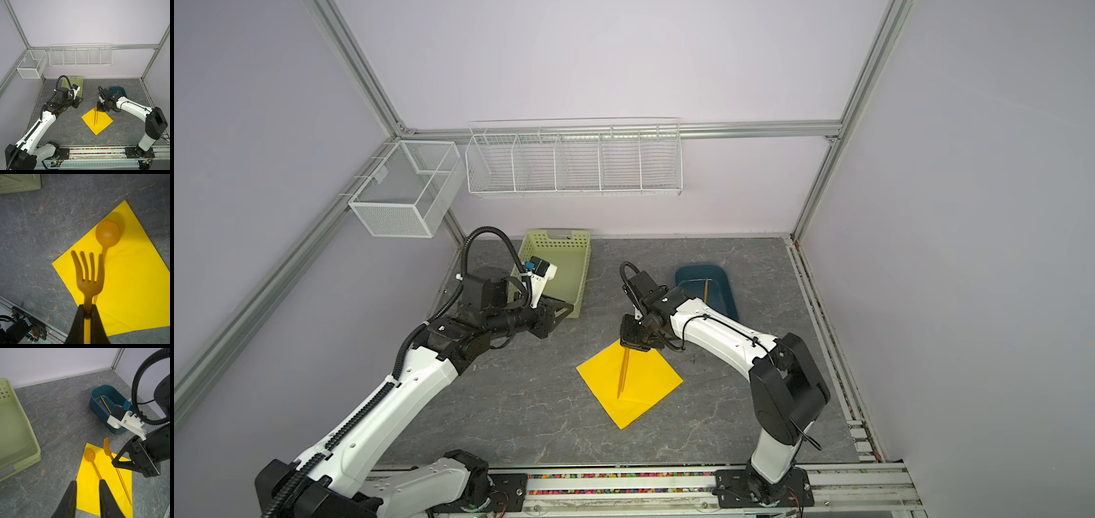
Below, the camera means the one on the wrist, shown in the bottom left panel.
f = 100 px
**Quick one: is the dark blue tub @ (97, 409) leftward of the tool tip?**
no

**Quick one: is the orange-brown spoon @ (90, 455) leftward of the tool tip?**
no

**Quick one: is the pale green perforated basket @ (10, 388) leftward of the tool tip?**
yes

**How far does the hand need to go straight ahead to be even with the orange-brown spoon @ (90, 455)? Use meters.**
0.213 meters

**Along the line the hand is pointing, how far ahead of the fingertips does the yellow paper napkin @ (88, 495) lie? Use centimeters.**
12.5 centimeters

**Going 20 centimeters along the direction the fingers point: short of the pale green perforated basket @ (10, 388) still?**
yes

